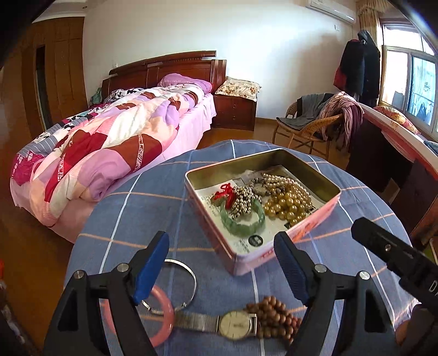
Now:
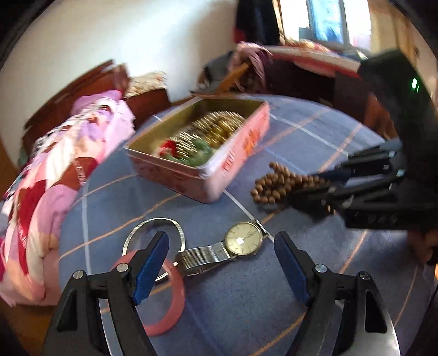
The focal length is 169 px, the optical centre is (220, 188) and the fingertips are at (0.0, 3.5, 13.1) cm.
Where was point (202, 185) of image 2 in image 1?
[234, 265]
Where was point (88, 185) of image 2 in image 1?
[138, 183]
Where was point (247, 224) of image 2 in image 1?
[245, 316]
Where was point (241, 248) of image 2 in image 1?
[228, 331]
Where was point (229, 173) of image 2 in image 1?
[265, 259]
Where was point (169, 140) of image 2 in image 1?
[231, 186]
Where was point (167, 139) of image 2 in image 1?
[230, 181]
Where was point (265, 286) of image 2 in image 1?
out of view
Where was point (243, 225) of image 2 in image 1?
[242, 315]
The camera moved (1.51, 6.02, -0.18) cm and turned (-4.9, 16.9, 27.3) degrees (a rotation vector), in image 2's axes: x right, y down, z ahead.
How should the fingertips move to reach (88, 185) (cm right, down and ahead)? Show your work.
In image 1: (138, 183)
Lens distortion: too large to triangulate
Depth ≈ 21.9 cm
Right of the camera ≈ -22.3 cm
Down from the camera ≈ -0.6 cm
Offset = (right, down, depth) - fingertips = (-22.3, -0.6, 21.9) - (0.0, 3.5, 13.1) = (-22.3, -4.1, 8.8) cm
Between the fingers? no
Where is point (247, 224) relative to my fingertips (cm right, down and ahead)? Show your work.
In image 1: (245, 316)
Lens distortion: too large to triangulate
Depth ≈ 13.4 cm
Right of the camera = (x - centre x) · depth / focal length = (247 - 220) · 13.4 / 169 = 2.1 cm
Down from the camera = (y - centre y) · depth / focal length = (224 - 188) · 13.4 / 169 = 2.9 cm
Offset = (right, down, depth) - fingertips = (2.1, 2.9, 13.4) - (0.0, 3.5, 13.1) = (2.1, -0.6, 0.3) cm
Between the fingers? maybe
